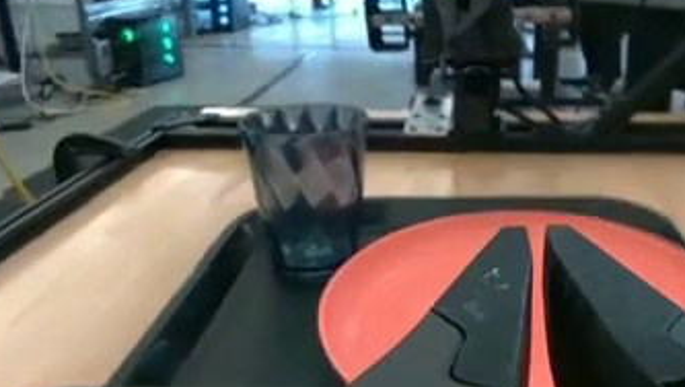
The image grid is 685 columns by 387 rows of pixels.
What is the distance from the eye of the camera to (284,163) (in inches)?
18.91

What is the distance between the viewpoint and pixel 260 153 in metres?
0.489

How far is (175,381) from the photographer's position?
0.410m

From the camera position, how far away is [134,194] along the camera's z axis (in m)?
0.694

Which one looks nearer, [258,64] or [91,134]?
[91,134]

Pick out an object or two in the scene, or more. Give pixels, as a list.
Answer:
- plate (406, 309)

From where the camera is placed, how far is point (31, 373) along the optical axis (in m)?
0.429

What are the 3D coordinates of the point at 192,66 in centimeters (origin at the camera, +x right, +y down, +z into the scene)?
(-113.0, -98.6, 539.6)

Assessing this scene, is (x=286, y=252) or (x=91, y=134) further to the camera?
(x=91, y=134)

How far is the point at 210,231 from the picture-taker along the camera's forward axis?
60.3 centimetres

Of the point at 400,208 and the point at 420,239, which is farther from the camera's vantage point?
the point at 400,208

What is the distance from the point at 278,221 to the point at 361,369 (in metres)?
0.163

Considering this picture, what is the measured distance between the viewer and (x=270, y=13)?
5.988 m

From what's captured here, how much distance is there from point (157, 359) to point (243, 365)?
0.048m

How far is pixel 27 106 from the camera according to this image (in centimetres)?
440.4

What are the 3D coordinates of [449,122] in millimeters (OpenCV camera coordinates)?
(129, -85, 789)

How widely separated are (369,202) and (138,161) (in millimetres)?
290
